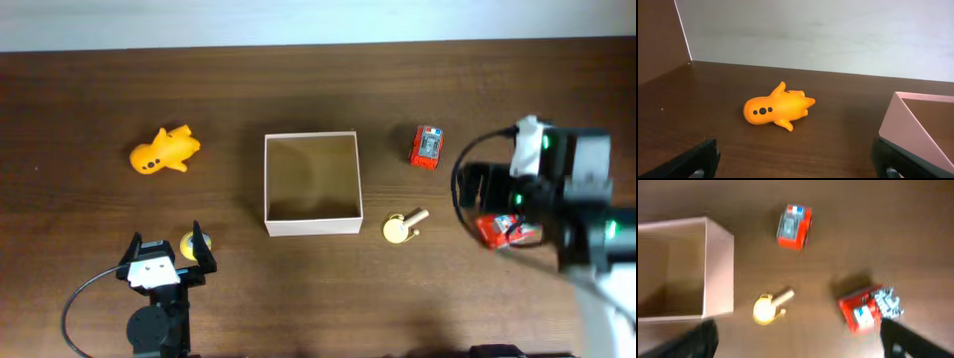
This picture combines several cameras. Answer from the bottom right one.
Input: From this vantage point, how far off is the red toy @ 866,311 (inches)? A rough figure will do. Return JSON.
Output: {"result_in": 11}
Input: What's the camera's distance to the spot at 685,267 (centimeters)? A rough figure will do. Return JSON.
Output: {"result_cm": 41}
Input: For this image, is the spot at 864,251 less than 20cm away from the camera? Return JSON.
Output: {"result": false}
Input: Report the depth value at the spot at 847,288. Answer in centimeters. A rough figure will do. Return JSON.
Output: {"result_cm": 35}
